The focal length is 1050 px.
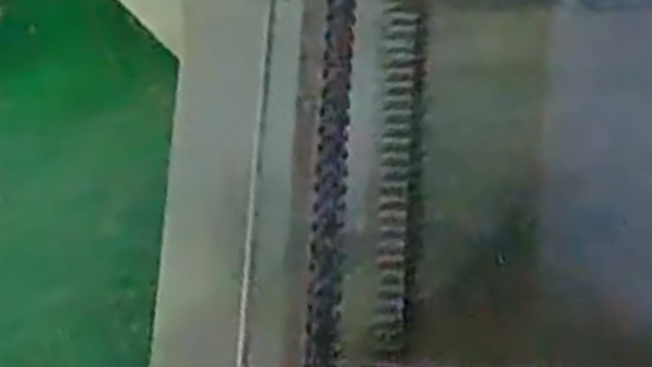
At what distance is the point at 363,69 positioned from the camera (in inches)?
37.13

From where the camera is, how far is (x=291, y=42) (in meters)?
0.710

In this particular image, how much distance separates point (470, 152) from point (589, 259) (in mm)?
144

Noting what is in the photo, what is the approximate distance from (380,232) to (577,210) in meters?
0.182

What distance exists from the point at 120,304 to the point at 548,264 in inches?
28.78

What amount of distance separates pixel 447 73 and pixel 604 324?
26.6cm

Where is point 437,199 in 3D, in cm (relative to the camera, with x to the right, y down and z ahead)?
(10.1, 1.5, 94.5)

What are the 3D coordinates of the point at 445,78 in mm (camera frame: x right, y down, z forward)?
(109, -96, 948)

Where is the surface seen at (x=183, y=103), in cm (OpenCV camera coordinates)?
(-12.9, -7.3, 97.6)

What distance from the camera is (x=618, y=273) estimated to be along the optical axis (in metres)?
0.908

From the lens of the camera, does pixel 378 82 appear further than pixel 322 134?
Yes

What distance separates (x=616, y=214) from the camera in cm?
91.4

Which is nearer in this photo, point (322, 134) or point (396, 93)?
point (322, 134)

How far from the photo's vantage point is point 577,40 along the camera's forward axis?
0.933m

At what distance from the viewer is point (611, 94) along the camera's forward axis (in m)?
0.926

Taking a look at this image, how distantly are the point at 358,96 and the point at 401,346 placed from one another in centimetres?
22.3

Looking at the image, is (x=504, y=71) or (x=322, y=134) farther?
(x=504, y=71)

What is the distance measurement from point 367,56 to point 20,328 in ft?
2.576

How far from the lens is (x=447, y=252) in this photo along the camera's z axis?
0.942m

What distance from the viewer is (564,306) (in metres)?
0.923

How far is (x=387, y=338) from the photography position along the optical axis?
0.908 metres
